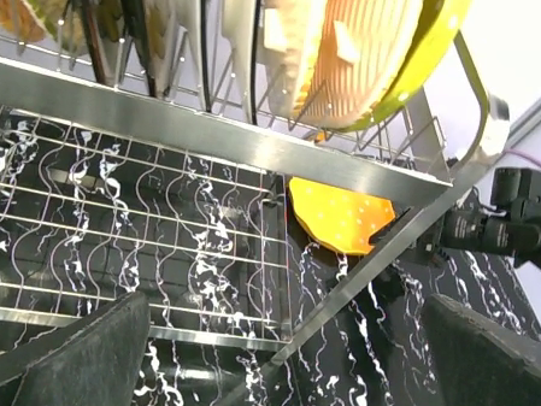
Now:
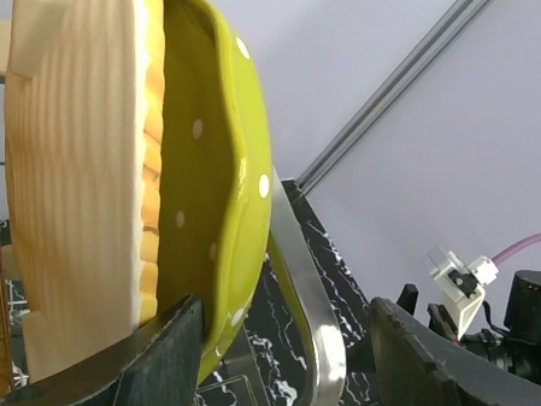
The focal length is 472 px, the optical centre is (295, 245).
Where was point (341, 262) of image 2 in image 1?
hidden
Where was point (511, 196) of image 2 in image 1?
out of view
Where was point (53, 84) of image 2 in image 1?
out of view
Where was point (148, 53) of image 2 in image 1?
out of view
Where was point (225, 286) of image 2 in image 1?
out of view
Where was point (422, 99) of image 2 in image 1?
out of view
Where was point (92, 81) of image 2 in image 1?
out of view
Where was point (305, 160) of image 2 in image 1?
hidden
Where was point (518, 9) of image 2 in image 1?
out of view
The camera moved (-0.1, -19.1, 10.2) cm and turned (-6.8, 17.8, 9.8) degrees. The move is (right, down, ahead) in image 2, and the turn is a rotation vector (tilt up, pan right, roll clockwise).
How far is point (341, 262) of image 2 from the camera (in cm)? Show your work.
Same point in image 1: hidden, so can't triangulate
Depth by eye ≈ 89.6 cm
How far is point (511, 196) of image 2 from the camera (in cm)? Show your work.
Same point in image 1: out of view, so can't triangulate
Depth by eye ≈ 69.3 cm
